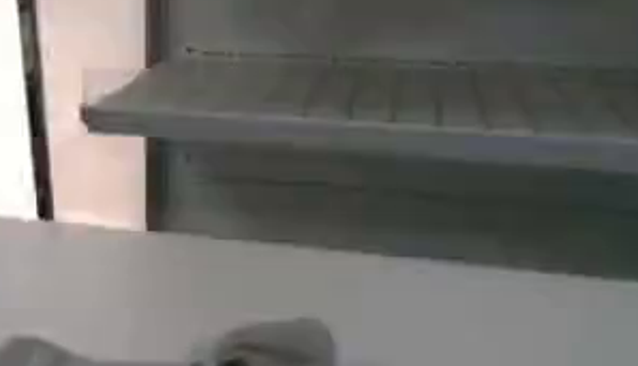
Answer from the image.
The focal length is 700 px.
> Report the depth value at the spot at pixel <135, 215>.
~1.65 metres.
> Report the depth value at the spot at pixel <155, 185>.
~1.34 metres.
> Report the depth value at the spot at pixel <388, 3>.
~1.23 metres.
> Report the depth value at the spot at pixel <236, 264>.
~0.37 metres.
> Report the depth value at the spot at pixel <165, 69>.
~1.18 metres.
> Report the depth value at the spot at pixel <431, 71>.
~1.21 metres.
